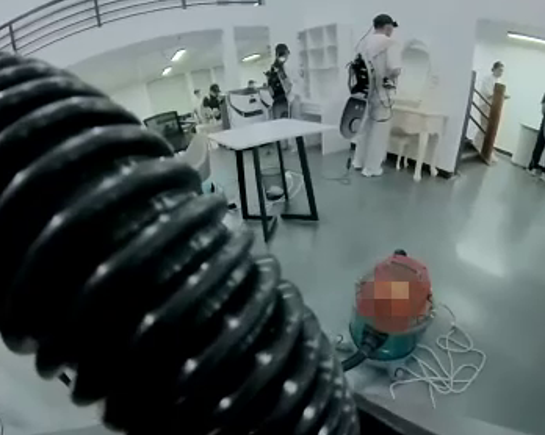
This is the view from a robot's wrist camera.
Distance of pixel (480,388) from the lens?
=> It's roughly 0.631 m from the lens.
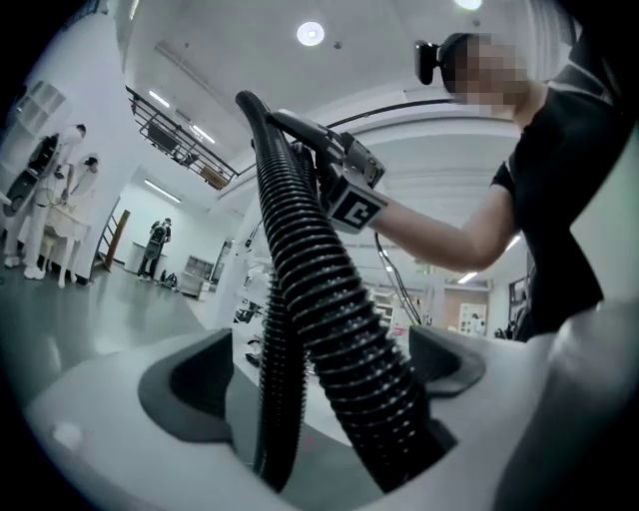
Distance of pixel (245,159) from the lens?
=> It's roughly 5.146 m from the lens.
